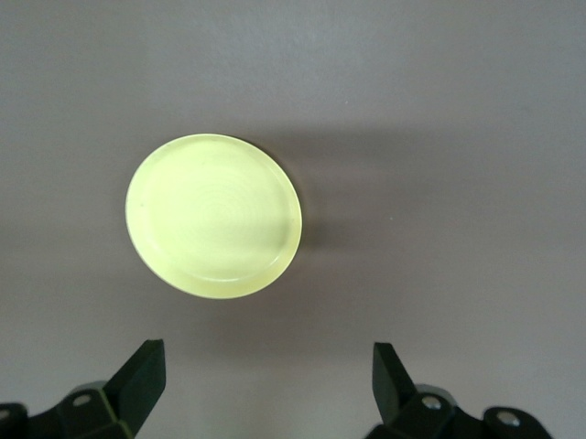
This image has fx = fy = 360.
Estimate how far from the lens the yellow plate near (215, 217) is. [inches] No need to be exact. 15 inches
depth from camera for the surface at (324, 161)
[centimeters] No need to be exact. 37 centimeters
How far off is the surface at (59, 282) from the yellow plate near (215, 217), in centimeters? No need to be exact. 21 centimeters
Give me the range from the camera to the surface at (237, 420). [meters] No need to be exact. 0.49 meters
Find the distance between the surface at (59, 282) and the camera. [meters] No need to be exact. 0.42 meters
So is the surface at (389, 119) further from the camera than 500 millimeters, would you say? No
